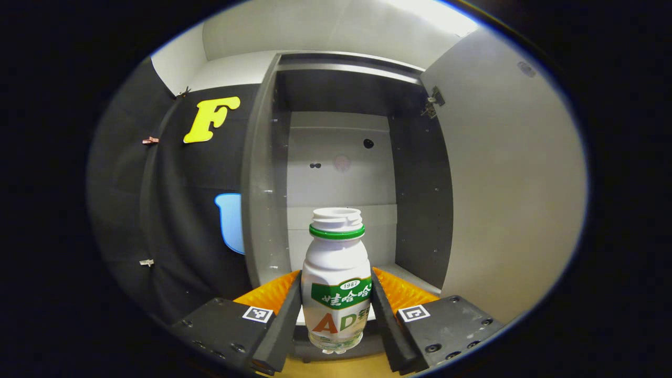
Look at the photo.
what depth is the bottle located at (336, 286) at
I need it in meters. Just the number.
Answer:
0.096
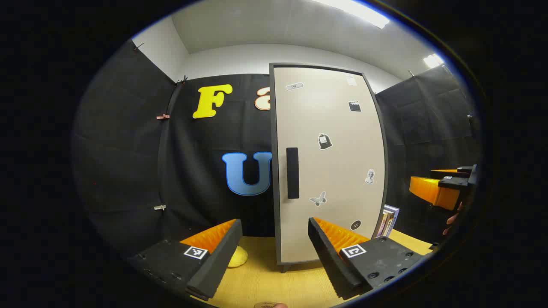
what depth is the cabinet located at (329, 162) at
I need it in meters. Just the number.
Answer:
0.364
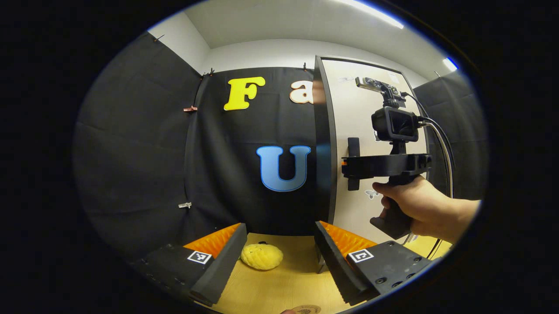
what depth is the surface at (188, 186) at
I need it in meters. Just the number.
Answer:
0.800
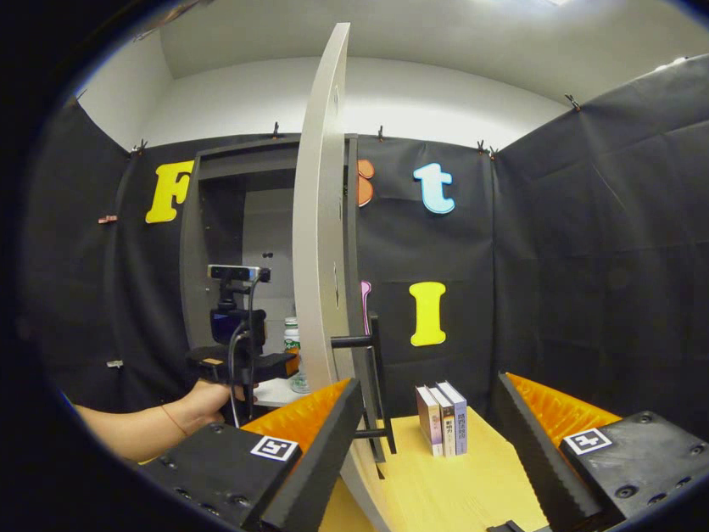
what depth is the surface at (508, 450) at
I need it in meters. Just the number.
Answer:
0.482
